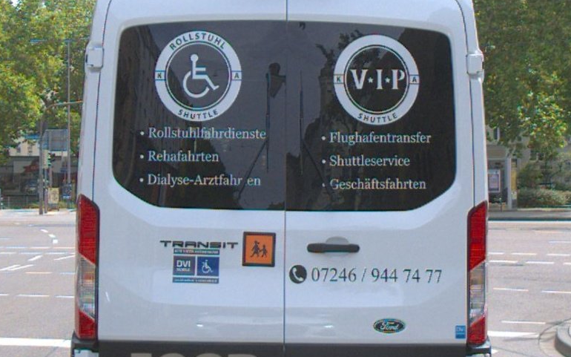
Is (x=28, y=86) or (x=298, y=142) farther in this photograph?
(x=28, y=86)

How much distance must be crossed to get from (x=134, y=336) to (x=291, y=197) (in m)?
0.90

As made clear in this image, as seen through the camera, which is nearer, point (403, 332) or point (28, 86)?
point (403, 332)

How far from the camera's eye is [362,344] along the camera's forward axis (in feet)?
17.2

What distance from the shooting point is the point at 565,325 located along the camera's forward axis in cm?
1272

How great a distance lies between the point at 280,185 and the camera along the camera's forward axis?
17.3 ft

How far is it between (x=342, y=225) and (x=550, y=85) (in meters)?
57.4

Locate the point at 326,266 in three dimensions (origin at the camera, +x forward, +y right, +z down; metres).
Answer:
(5.29, 0.18, 0.37)

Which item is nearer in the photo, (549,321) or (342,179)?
(342,179)

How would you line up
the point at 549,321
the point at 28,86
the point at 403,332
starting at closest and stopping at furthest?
the point at 403,332 < the point at 549,321 < the point at 28,86

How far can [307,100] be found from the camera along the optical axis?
531 cm

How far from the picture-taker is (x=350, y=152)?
5.38 meters

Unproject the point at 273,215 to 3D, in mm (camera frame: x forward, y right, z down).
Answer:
(5281, -55, 156)

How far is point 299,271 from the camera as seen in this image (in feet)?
17.3

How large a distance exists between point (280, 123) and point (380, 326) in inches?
37.9

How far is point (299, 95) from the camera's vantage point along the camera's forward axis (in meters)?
5.39

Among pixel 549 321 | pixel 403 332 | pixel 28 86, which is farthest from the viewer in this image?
pixel 28 86

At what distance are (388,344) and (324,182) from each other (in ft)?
2.42

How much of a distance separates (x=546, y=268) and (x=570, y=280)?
1.78m

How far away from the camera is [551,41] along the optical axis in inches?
2135

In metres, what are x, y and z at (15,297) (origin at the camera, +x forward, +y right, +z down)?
(17.01, -3.85, 1.61)

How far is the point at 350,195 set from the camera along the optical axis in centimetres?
526

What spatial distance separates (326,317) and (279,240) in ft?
1.24
